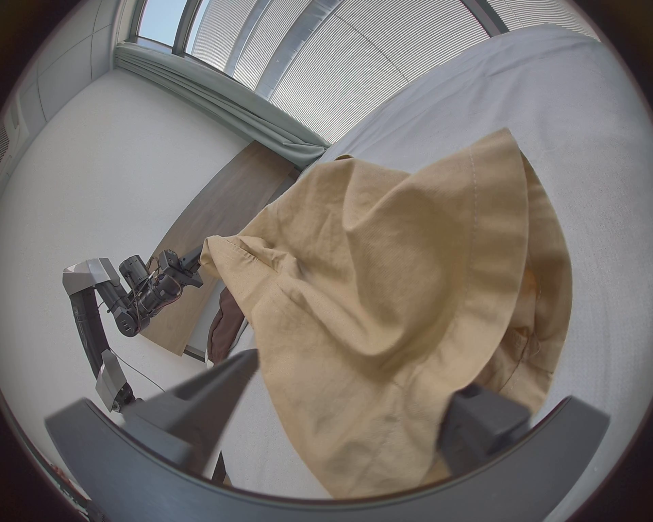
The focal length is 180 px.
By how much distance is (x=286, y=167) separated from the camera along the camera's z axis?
1267mm

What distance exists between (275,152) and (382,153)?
1228 millimetres

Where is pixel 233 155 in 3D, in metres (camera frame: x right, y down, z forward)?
(-0.682, -0.773, 1.087)

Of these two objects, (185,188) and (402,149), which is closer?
(402,149)

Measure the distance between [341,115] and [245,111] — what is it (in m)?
0.657

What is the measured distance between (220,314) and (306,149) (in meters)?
1.130

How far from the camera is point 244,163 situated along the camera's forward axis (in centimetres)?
107.6

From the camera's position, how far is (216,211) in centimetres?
92.7

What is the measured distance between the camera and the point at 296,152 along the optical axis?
110.8cm

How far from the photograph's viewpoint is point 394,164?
24.8 cm

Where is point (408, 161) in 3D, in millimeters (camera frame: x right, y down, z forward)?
(121, -146, 222)

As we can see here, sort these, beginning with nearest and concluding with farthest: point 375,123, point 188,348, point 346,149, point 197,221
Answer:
1. point 375,123
2. point 346,149
3. point 188,348
4. point 197,221

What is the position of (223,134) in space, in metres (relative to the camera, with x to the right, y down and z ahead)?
(-0.795, -0.974, 1.058)

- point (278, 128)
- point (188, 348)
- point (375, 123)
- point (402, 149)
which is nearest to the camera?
point (402, 149)

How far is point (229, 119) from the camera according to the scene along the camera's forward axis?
948 millimetres

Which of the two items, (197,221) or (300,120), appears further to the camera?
(300,120)

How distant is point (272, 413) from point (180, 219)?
107.3 cm

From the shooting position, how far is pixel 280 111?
925 mm

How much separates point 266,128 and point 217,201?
23.90 inches

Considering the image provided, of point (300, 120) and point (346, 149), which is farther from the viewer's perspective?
point (300, 120)

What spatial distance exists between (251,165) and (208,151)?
33.4cm

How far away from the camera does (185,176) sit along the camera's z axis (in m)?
0.867

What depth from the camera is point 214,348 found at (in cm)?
46.9
